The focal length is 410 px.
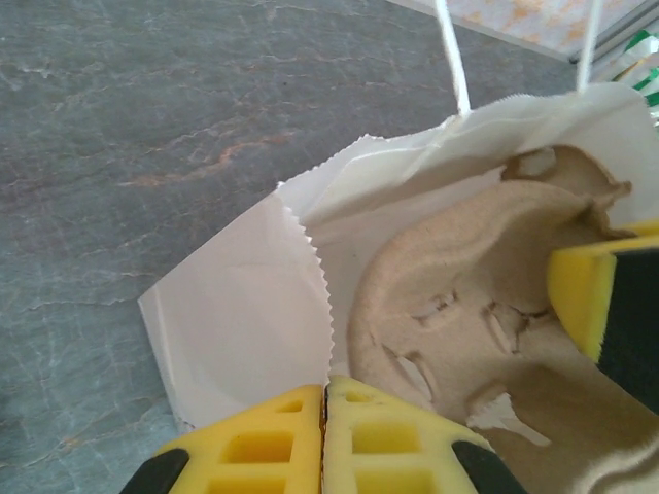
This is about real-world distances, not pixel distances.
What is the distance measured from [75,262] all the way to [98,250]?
0.060 ft

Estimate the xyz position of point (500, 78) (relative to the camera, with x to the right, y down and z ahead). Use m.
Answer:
(0.277, -0.266, 0.632)

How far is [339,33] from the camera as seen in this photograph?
50.8cm

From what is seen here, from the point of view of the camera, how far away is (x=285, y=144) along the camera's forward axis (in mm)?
426

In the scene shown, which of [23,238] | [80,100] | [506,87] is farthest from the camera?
[506,87]

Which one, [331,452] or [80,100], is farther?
[80,100]

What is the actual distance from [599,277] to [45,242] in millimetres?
352

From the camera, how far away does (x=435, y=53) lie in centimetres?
58.0

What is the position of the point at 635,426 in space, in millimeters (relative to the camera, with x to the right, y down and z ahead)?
(98, 56, 127)

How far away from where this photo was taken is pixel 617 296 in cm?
10.9

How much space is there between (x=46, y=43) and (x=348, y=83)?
1.004ft

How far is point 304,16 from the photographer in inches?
19.33

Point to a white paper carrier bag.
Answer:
(232, 329)

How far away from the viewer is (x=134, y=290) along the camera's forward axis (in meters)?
0.326

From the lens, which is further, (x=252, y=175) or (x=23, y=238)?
(x=252, y=175)

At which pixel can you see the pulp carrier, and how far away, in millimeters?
[453, 309], 150 millimeters

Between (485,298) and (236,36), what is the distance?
16.24 inches

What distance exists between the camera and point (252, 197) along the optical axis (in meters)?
0.393

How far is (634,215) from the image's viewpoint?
0.146m
